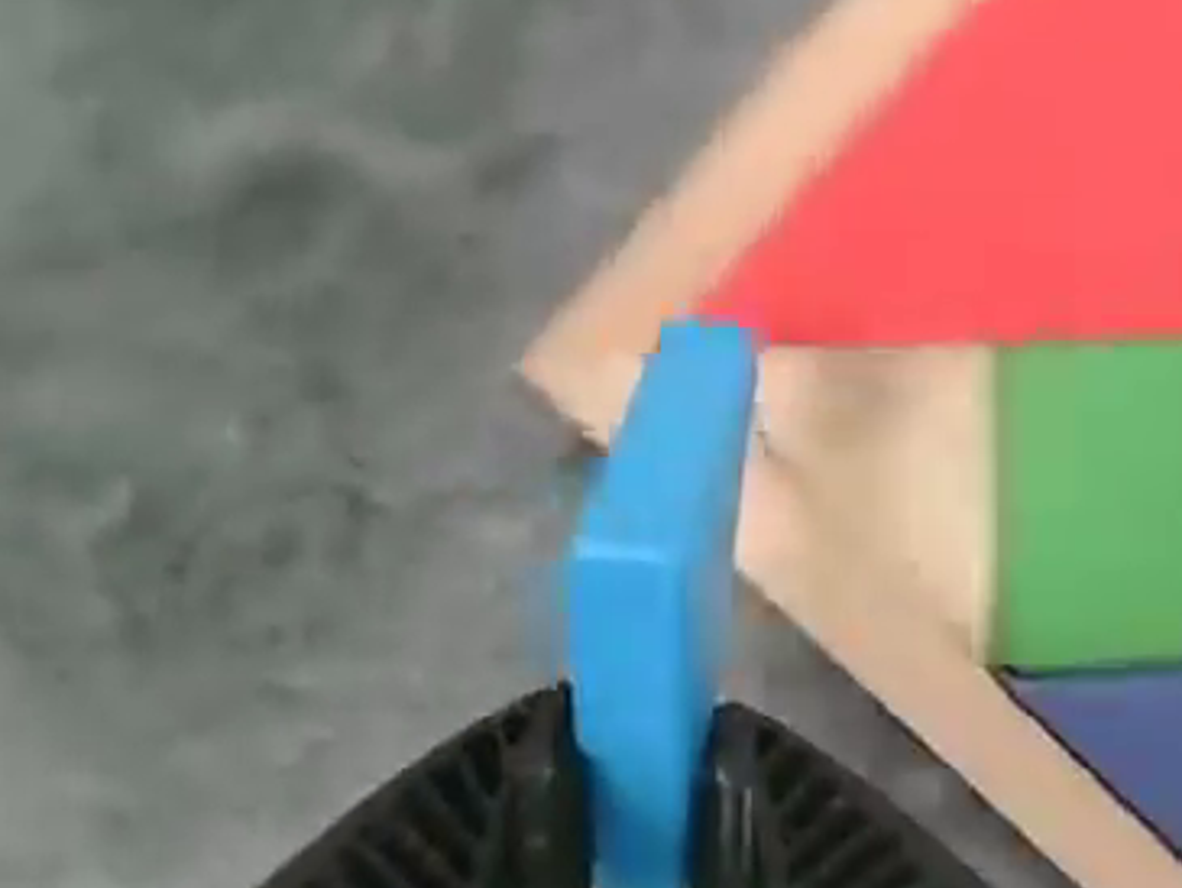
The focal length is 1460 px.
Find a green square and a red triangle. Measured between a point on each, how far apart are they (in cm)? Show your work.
Green square: at (1170, 468), depth ≈ 16.1 cm
Red triangle: at (1083, 166), depth ≈ 15.6 cm
Difference across the image ≈ 3.4 cm
Depth difference = 16.1 − 15.6 = 0.5 cm
Straight-line distance = √(difference across the image² + depth difference²) = √(3.4² + 0.5²) = 3.4 cm
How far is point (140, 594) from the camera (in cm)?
16.2
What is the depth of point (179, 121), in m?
0.154
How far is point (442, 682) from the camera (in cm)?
16.6
